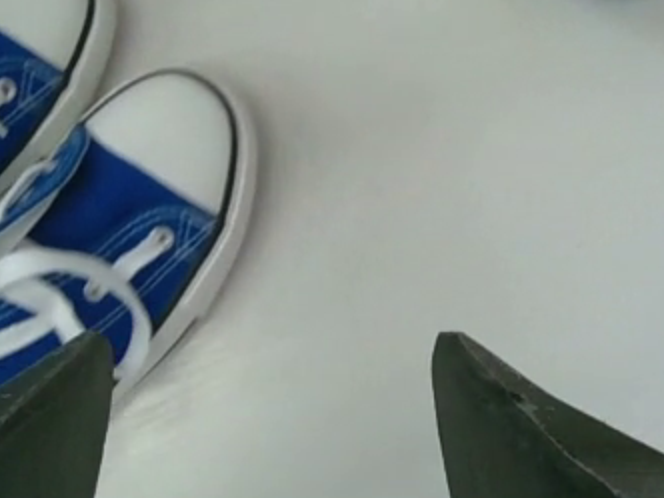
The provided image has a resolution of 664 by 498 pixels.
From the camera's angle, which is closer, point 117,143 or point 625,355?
point 117,143

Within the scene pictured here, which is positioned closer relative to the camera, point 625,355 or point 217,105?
point 217,105

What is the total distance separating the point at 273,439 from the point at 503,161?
16.5 cm

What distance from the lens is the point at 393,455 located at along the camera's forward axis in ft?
1.10

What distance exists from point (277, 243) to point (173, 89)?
82 millimetres

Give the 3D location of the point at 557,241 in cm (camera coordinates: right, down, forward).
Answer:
(10.3, -0.4, 36.3)

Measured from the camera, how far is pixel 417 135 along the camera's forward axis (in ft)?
1.21

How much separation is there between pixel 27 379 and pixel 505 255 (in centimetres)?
27.6

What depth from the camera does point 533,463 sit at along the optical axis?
0.09 meters

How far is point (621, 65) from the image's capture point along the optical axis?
1.265ft

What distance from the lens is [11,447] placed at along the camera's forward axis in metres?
0.09

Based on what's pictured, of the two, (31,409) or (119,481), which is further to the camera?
(119,481)

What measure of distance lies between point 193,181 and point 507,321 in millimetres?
151

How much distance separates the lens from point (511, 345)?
13.83 inches

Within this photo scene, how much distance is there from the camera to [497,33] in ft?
1.26

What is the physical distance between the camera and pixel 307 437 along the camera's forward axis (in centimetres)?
33.5

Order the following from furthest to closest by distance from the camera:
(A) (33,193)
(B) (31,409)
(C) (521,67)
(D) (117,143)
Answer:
(C) (521,67) > (D) (117,143) > (A) (33,193) > (B) (31,409)

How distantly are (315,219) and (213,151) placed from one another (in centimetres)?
6.1

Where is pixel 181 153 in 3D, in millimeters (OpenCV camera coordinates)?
(-62, -39, 318)

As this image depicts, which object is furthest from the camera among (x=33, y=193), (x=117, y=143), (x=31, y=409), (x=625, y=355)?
(x=625, y=355)

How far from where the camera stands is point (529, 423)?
100mm

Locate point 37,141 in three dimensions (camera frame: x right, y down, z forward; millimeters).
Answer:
(-126, -46, 329)

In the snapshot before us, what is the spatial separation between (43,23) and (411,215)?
0.594 feet
